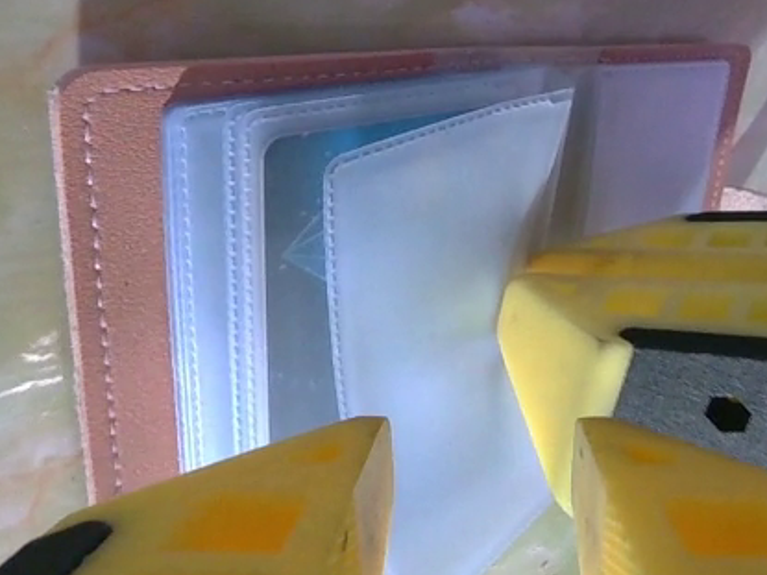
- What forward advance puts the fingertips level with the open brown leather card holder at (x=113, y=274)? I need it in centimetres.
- Approx. 1.4 centimetres.
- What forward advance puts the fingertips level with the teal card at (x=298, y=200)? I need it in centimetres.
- Approx. 2.6 centimetres.
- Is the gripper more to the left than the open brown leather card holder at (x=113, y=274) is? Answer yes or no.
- no
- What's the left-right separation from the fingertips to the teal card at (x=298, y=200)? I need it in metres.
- 0.028 metres to the left, roughly.
